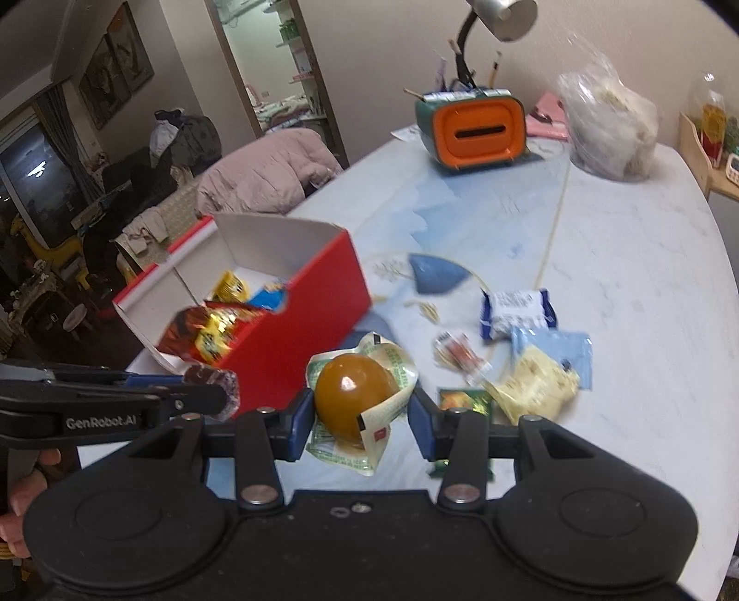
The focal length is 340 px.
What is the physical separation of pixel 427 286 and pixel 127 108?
3.162 m

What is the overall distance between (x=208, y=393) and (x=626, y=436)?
325 mm

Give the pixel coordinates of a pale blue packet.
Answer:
(554, 355)

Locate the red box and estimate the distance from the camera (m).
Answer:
(300, 332), 0.323 m

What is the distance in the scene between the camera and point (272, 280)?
49.9 cm

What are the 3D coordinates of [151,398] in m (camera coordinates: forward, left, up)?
(0.132, 0.096, -0.038)

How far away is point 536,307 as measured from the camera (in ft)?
1.079

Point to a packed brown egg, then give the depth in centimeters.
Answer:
(354,392), 13.0 centimeters

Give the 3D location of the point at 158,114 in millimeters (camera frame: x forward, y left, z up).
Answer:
(1661, 1314, 1292)

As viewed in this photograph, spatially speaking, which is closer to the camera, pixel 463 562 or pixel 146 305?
pixel 463 562

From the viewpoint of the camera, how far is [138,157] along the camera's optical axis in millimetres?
2288

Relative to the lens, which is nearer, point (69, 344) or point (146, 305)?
point (146, 305)

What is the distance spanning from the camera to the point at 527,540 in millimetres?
41

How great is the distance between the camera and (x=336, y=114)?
4.062ft

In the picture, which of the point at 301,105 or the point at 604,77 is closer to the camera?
the point at 604,77

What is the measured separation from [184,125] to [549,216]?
2047 millimetres

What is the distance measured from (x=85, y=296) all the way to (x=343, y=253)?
351.0cm

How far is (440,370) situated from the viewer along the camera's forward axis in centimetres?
32.6

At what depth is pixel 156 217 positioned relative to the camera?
1.548 metres

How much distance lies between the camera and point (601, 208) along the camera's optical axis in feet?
1.433
